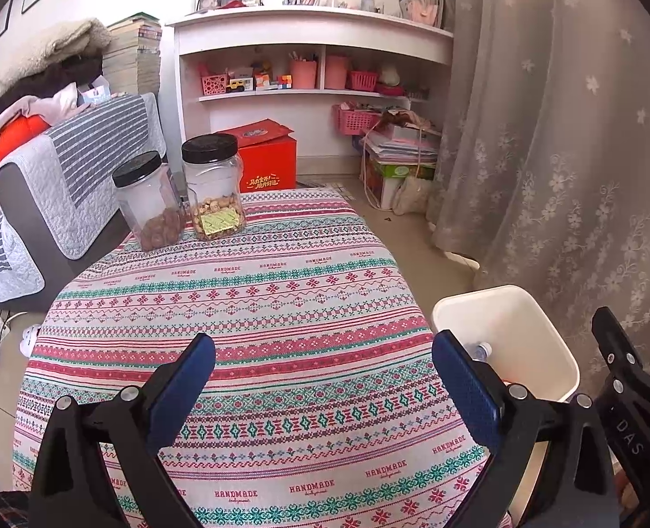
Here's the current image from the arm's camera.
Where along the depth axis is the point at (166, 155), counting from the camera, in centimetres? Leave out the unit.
100.1

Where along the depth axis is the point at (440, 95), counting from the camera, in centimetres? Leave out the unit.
88.5

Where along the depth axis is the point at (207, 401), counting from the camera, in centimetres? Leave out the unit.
24.3

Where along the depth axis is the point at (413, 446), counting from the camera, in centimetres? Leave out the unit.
21.6

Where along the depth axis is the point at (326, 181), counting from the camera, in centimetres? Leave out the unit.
126.1

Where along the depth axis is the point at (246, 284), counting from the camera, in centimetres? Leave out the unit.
37.8

